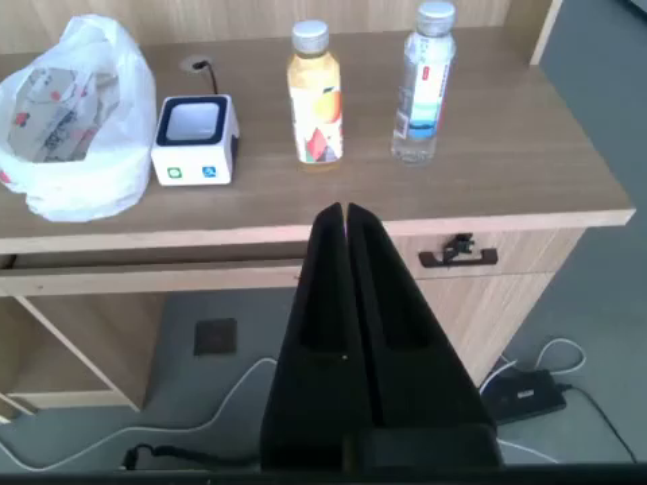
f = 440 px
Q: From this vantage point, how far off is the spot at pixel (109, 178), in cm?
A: 51.1
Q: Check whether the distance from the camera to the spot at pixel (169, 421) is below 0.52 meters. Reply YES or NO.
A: NO.
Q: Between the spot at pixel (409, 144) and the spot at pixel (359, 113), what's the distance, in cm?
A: 13.5
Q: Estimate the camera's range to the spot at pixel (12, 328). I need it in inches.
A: 40.2
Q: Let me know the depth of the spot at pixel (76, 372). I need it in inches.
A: 39.8
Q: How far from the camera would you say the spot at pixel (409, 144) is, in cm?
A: 57.5
